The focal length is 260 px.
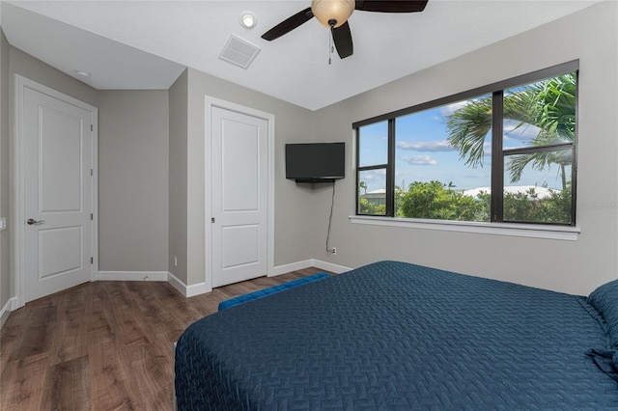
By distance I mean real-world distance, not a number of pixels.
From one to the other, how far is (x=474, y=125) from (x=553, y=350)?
251 centimetres

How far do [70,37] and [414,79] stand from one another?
11.6ft

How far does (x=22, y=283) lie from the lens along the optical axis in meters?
2.63

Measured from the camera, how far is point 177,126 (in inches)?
127

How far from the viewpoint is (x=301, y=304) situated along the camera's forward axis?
115 centimetres

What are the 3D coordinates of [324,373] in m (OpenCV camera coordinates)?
(0.04, 0.45, 0.69)

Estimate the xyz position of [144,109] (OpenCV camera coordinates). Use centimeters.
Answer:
(-225, -131, 350)

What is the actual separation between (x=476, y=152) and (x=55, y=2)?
158 inches

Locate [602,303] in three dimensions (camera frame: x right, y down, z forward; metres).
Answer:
(1.20, 0.40, 1.05)

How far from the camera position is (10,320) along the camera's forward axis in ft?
7.61

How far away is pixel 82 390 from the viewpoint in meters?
1.50

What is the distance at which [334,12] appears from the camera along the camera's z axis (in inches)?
64.0

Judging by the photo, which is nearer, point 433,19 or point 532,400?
point 532,400

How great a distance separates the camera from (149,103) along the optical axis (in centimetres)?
350

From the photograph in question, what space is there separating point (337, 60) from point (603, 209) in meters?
2.78

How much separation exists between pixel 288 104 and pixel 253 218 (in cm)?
181

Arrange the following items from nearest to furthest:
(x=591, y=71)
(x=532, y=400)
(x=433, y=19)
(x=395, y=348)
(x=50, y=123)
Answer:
(x=532, y=400) < (x=395, y=348) < (x=591, y=71) < (x=433, y=19) < (x=50, y=123)

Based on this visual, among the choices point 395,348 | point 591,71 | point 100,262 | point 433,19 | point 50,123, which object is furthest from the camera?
point 100,262

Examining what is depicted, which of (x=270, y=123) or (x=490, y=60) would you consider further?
(x=270, y=123)

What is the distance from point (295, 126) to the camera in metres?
4.02

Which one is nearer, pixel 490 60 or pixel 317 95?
pixel 490 60

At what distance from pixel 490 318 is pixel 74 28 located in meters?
3.72

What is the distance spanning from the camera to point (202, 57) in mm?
2826
